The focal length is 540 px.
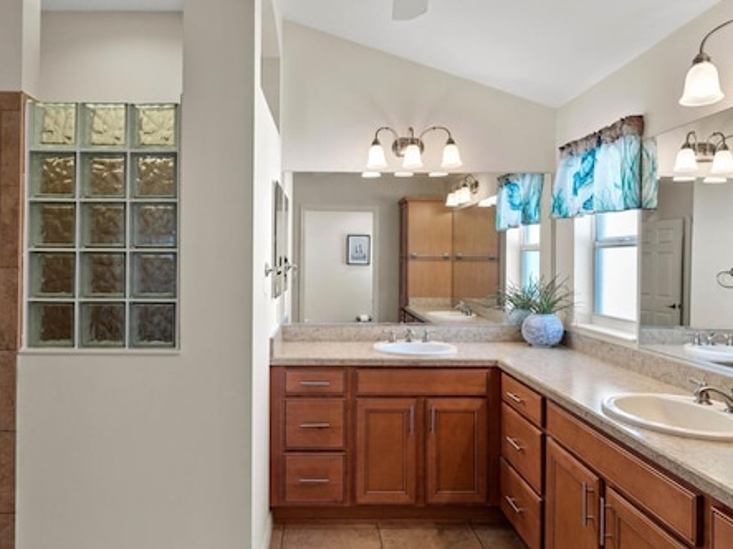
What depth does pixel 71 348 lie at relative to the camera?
6.64 feet

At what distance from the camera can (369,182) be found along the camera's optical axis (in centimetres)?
342

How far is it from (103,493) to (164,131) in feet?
4.69

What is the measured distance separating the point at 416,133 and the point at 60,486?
105 inches

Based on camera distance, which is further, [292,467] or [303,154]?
[303,154]

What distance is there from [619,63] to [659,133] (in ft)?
1.65

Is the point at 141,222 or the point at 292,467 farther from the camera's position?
the point at 292,467

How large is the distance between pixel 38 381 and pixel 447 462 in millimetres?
1966

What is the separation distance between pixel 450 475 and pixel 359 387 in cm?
65

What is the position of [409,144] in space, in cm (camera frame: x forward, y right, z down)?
(336, 26, -82)

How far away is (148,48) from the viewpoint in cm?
306

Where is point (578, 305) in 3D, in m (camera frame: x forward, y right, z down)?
(3.30, 1.25, 0.18)

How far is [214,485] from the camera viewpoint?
82.2 inches

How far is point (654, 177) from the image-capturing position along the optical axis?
2.55 meters

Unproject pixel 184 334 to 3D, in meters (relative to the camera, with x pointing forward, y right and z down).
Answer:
(2.05, -0.71, 0.23)

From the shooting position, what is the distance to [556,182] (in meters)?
3.42

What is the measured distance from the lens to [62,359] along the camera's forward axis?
79.0 inches

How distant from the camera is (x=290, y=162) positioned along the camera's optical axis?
3.33 m

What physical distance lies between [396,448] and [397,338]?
0.76m

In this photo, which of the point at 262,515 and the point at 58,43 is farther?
the point at 58,43

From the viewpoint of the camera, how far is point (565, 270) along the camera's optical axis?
3.40 meters

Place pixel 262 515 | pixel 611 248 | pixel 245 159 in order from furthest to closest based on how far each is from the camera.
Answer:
pixel 611 248, pixel 262 515, pixel 245 159

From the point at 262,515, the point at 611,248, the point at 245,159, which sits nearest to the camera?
the point at 245,159
